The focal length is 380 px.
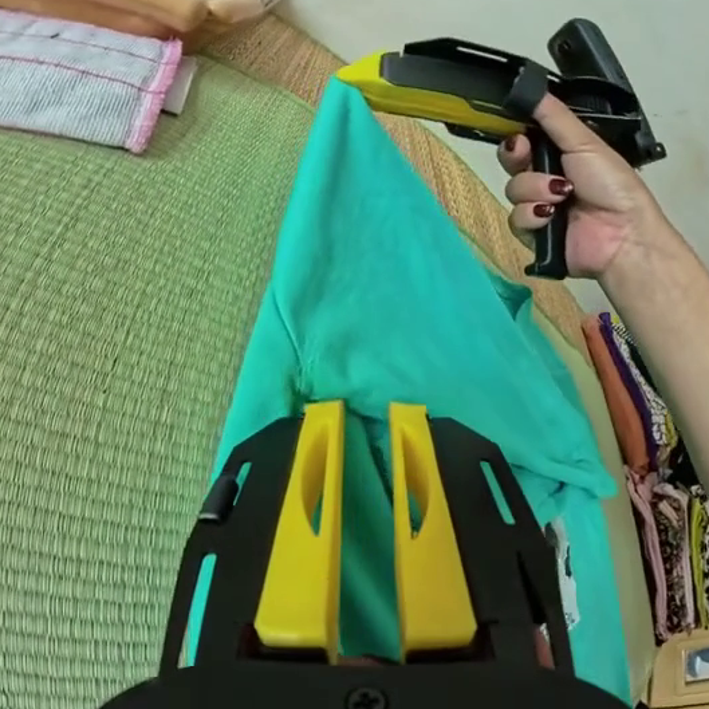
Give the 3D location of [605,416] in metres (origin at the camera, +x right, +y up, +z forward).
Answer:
(0.808, -0.172, 1.041)

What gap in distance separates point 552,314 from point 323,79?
0.821 m

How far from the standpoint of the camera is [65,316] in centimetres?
18.7

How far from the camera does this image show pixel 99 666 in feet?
0.380

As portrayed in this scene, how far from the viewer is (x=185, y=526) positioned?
0.184 meters

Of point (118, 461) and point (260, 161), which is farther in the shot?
point (260, 161)

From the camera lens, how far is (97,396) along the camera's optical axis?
0.604 ft

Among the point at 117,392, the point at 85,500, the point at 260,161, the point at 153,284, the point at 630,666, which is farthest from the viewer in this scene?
the point at 630,666

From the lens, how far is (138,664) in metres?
0.129

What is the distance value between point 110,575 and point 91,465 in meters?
0.058

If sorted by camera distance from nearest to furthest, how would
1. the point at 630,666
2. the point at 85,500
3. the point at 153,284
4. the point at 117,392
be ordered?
the point at 85,500
the point at 117,392
the point at 153,284
the point at 630,666

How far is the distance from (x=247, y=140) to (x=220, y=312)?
0.239m

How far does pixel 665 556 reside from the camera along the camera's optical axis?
837 mm

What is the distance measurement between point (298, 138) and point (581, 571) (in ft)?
2.515

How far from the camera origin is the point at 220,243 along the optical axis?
0.971ft

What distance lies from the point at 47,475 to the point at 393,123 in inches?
32.25

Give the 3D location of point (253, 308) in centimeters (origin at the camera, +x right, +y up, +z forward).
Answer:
(-7.8, 3.7, 29.1)

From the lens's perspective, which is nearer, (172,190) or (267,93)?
(172,190)

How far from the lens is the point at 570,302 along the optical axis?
1291 mm

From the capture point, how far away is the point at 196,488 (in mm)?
200

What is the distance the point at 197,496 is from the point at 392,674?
7.24 inches

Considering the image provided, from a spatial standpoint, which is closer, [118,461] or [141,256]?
[118,461]

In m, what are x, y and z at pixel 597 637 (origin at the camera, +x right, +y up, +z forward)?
(0.419, -0.462, 0.435)
